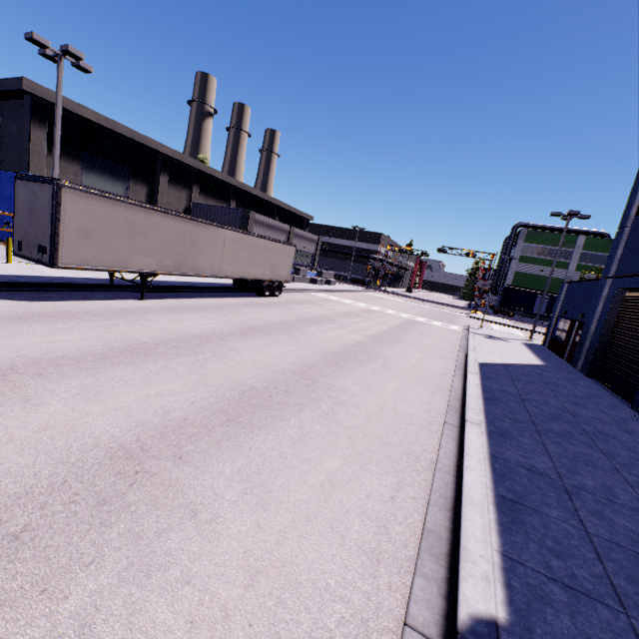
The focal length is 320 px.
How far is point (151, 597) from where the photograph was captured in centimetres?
278

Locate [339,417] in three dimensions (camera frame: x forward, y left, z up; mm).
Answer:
(6770, -434, -2084)

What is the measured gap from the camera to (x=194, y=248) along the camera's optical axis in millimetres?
15500

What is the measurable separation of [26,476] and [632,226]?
74.9 ft

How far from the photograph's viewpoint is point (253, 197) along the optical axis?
43375 mm

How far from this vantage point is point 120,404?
562cm

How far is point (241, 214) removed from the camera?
105 ft

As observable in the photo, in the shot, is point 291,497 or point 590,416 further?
point 590,416

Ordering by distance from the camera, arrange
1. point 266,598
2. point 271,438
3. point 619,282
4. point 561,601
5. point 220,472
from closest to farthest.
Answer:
point 266,598
point 561,601
point 220,472
point 271,438
point 619,282

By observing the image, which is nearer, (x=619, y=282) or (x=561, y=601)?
(x=561, y=601)

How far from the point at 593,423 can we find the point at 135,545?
10939 millimetres

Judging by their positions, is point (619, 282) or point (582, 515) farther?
point (619, 282)

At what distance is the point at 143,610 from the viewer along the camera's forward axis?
2.67 metres

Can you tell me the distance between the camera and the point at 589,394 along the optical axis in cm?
1195

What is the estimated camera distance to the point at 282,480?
14.9ft

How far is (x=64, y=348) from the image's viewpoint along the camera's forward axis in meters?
7.45

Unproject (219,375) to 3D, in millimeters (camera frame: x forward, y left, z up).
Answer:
(7672, 2409, -1355)

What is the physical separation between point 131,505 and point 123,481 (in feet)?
1.45

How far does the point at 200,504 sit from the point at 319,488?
1590 millimetres

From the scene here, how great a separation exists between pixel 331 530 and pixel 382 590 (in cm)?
81

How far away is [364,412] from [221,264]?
13.0 metres

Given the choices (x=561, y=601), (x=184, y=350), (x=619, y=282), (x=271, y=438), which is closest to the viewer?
(x=561, y=601)

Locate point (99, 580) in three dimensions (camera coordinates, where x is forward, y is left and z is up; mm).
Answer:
(2826, 1947, -2310)
